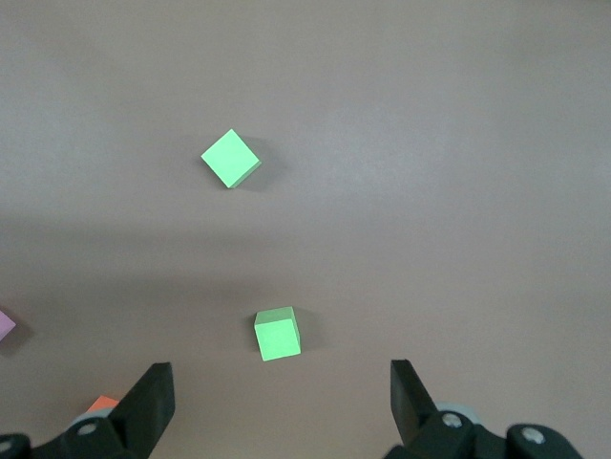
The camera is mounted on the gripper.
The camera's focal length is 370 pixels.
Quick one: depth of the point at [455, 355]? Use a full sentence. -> The camera sees the point at [455, 355] at a depth of 0.640m.
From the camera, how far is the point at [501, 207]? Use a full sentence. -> The point at [501, 207] is at a depth of 0.611m.
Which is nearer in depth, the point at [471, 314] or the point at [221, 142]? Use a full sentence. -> The nearer to the camera, of the point at [471, 314] and the point at [221, 142], is the point at [221, 142].
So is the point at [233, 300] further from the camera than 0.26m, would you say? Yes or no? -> yes
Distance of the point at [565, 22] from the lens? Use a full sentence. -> The distance between the lens and the point at [565, 22] is 0.576m.
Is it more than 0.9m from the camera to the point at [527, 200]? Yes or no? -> no
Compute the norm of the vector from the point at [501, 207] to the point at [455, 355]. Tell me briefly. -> Straight-line distance, the point at [501, 207] to the point at [455, 355]: 0.264m.
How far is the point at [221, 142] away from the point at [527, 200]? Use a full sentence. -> A string stretched from the point at [221, 142] to the point at [527, 200] would measure 0.501m.
